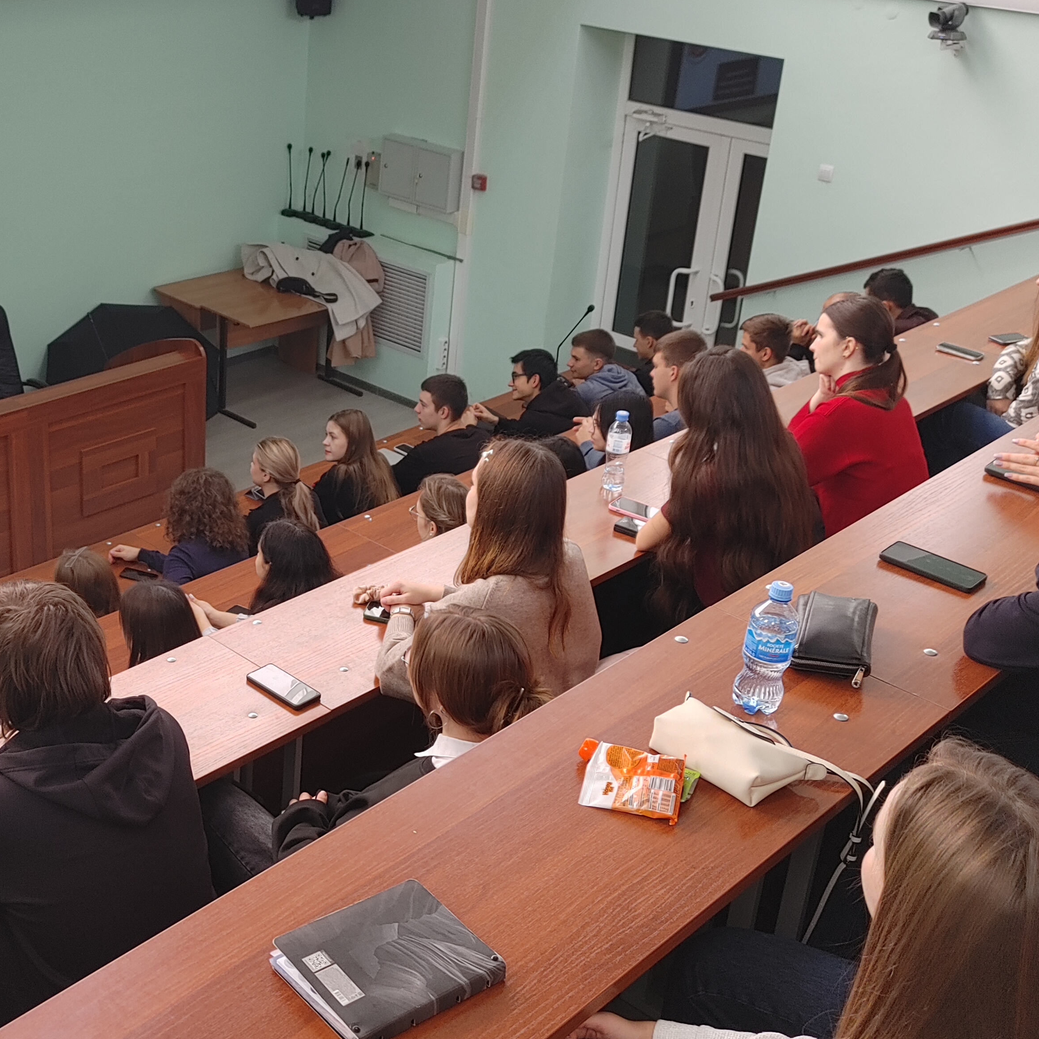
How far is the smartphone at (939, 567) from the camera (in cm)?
259.5
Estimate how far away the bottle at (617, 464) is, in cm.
423.7
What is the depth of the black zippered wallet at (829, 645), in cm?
233.7
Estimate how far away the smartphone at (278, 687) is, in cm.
322.7
